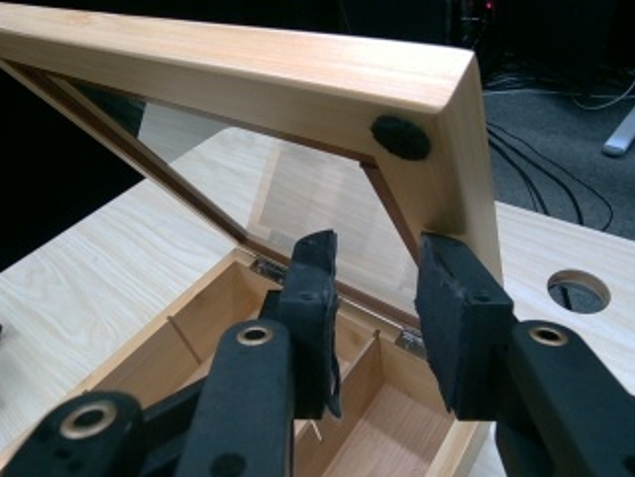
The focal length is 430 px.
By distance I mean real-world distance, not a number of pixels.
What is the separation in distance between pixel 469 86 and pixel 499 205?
42.4 cm

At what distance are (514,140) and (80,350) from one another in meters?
1.593

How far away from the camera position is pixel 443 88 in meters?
0.066

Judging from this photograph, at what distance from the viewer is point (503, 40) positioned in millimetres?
1900

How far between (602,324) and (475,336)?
338 mm

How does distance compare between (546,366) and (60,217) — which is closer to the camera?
(546,366)

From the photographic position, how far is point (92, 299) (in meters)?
0.465

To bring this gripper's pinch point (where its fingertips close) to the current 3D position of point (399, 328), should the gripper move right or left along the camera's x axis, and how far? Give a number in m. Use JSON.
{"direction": "right", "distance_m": 0.039}

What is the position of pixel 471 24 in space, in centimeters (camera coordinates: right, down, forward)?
(63.7, -88.4, 174.5)

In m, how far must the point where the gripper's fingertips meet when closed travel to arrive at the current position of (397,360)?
0.196

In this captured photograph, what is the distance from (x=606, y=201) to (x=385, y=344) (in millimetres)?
1324

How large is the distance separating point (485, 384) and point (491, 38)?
85.12 inches

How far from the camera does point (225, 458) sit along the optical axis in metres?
0.049

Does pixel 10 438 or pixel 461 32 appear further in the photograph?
pixel 461 32

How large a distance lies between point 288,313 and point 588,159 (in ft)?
5.484

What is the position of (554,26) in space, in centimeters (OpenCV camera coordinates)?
(90.7, -80.8, 159.0)

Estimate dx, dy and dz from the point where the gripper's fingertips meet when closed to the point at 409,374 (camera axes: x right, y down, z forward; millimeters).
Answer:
(48, 86, 179)

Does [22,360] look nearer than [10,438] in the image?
No

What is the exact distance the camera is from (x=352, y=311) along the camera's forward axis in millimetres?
294

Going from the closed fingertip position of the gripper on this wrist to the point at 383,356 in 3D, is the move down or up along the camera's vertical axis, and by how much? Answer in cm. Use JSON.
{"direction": "down", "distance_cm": 7.5}

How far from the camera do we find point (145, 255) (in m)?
0.501

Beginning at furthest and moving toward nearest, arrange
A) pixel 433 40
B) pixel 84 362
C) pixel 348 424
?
pixel 433 40 → pixel 84 362 → pixel 348 424

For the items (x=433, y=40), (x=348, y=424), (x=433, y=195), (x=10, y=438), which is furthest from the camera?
(x=433, y=40)

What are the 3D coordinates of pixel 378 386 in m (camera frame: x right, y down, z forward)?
(0.045, 0.109, 0.316)

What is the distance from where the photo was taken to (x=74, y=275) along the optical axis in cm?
49.9

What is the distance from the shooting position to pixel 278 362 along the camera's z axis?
0.064 m

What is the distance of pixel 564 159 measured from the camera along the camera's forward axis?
145.3cm
